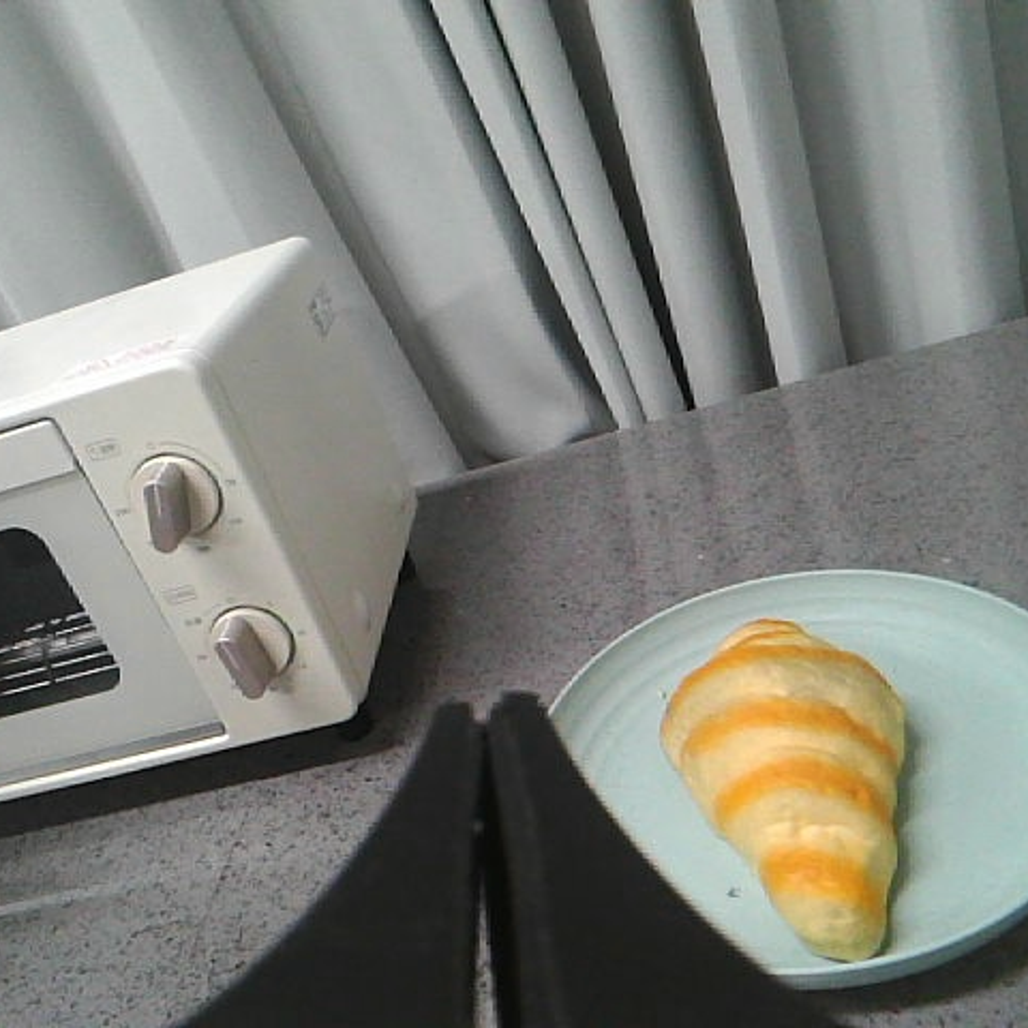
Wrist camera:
width of the bread at x=782, y=733?
94 millimetres
